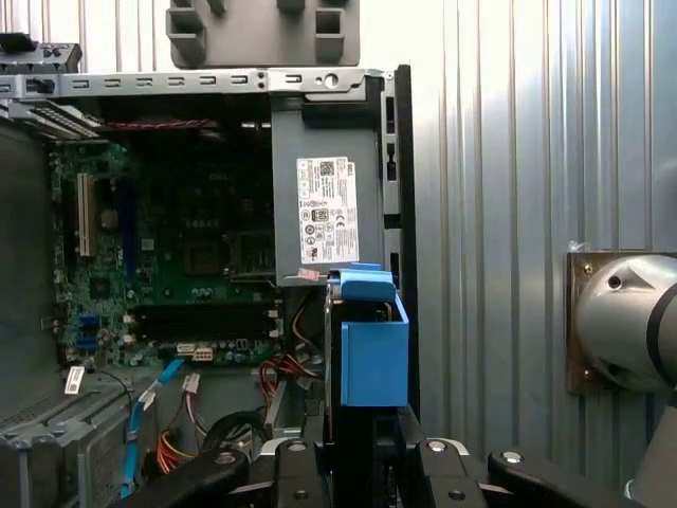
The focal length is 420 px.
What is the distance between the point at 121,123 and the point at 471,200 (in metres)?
0.35

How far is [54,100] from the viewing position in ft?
0.95

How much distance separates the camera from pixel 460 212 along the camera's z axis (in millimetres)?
471

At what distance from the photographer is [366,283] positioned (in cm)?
13.1

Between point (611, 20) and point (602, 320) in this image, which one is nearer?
point (602, 320)

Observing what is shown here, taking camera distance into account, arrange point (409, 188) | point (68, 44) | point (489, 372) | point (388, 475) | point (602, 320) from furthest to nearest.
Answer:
point (489, 372)
point (602, 320)
point (68, 44)
point (409, 188)
point (388, 475)

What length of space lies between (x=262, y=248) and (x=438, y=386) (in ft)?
0.82

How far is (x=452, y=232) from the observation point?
1.545 ft

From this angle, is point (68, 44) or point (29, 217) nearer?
point (68, 44)

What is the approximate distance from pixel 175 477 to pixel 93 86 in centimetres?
28.7

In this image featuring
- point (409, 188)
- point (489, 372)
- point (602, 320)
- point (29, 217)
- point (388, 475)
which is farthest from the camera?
point (489, 372)

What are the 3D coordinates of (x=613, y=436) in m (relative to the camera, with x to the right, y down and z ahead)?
(0.319, 0.206, 0.481)

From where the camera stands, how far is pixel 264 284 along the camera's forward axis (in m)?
0.45

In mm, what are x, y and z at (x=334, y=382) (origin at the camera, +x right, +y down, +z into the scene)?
(-1, 39, 131)

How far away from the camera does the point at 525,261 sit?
1.554 feet

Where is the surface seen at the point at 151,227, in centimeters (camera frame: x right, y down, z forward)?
(-19.8, -3.5, 44.2)

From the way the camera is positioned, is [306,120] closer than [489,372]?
Yes

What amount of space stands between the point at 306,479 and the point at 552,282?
45.5 centimetres

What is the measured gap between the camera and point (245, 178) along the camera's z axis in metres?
0.44

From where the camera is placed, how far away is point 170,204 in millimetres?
442

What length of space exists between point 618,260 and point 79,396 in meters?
0.58

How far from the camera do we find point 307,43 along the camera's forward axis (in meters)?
0.46

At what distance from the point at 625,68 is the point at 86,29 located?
0.61 meters
